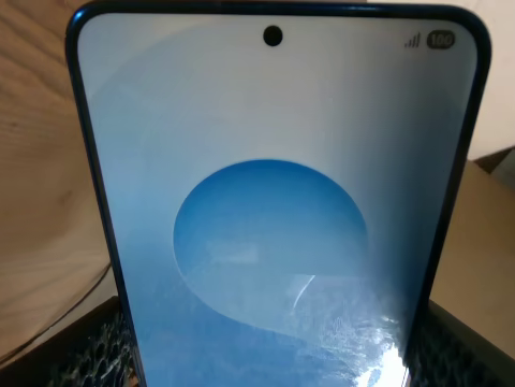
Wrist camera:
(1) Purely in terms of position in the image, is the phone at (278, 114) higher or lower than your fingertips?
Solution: The phone at (278, 114) is higher in the image.
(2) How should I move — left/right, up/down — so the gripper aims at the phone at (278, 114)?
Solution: I'd say 0.2 centimeters right and 5.6 centimeters up.
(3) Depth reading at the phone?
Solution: About 6.7 centimeters.
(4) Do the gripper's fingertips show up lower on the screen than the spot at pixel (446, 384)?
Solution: No.
